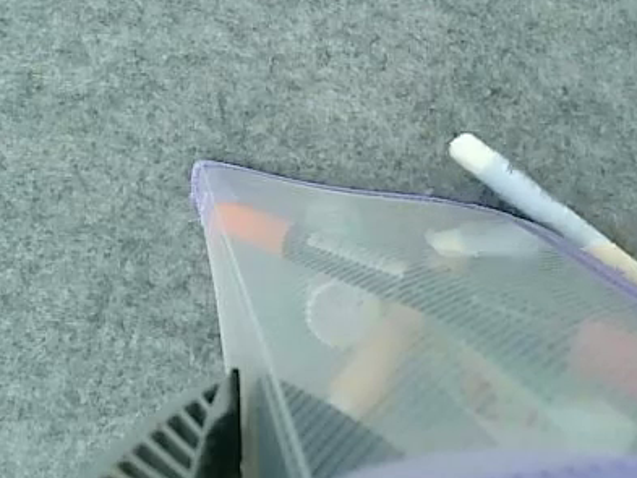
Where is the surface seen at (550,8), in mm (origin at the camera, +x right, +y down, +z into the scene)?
(96, -95, 312)

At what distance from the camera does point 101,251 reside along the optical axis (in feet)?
0.867

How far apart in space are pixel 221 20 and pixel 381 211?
100 millimetres

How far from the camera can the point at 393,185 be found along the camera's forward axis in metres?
0.285

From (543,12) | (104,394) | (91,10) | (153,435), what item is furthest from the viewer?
(543,12)

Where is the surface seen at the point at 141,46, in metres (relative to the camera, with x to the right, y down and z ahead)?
(-0.068, -0.074, 0.283)

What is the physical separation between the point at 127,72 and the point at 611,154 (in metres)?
0.194

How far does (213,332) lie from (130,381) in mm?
34

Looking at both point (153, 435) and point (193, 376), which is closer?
point (153, 435)

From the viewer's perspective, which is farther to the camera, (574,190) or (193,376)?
(574,190)

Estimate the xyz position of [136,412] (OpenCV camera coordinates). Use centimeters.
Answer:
(-6.4, 6.1, 25.4)

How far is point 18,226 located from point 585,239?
21.1cm

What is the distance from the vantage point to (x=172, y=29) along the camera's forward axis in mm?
287

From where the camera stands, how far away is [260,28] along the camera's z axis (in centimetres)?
29.2

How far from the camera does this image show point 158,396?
256 millimetres

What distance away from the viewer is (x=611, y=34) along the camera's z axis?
0.313m

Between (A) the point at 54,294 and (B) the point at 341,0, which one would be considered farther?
(B) the point at 341,0

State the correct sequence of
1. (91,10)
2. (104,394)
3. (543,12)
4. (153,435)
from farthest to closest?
1. (543,12)
2. (91,10)
3. (104,394)
4. (153,435)

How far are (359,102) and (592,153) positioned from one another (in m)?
0.097

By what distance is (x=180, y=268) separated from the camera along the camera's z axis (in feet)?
0.876

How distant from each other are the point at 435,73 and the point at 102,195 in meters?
0.139

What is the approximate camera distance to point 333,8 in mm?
298

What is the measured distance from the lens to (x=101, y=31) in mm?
282
